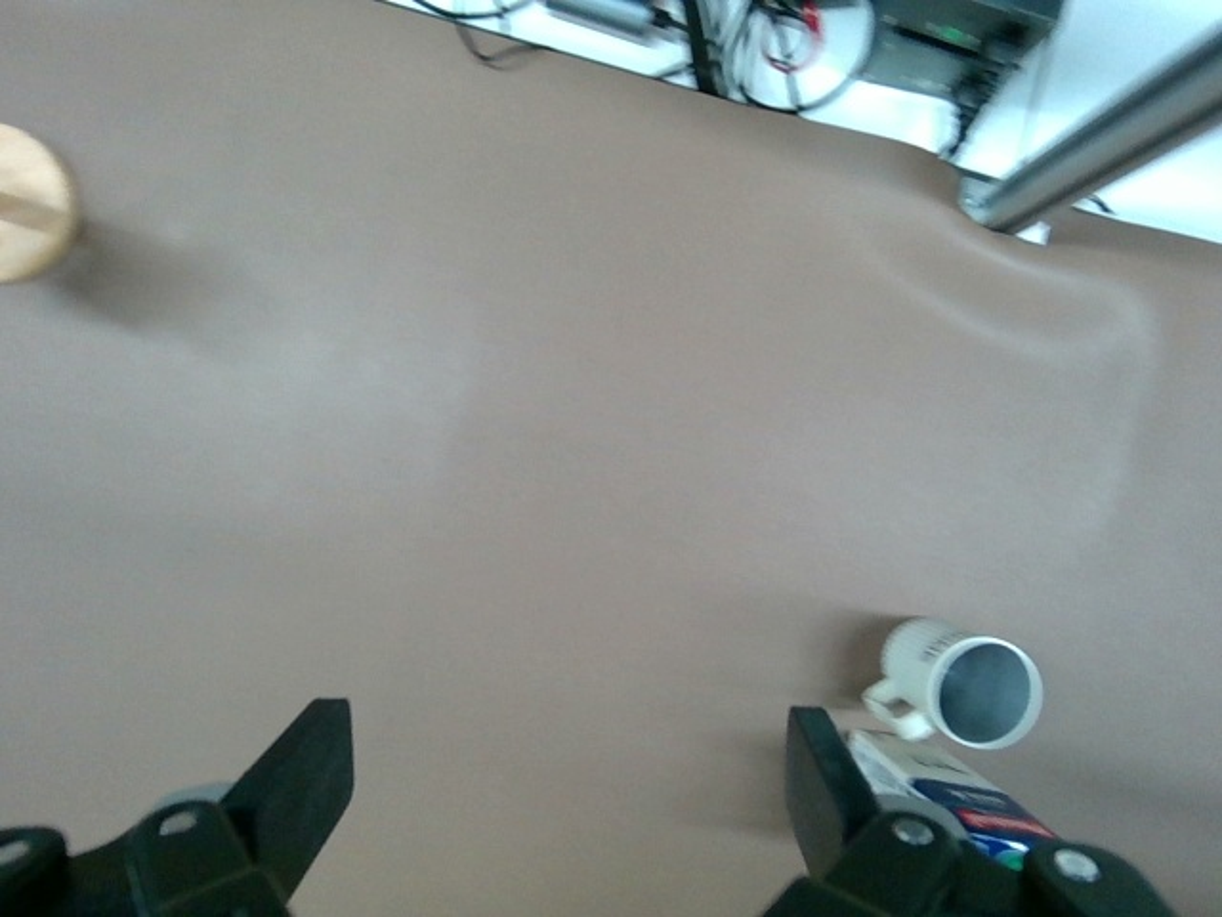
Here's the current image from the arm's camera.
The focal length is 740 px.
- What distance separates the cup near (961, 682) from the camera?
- Its depth is about 586 mm.
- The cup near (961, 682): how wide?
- Maybe 78 mm.
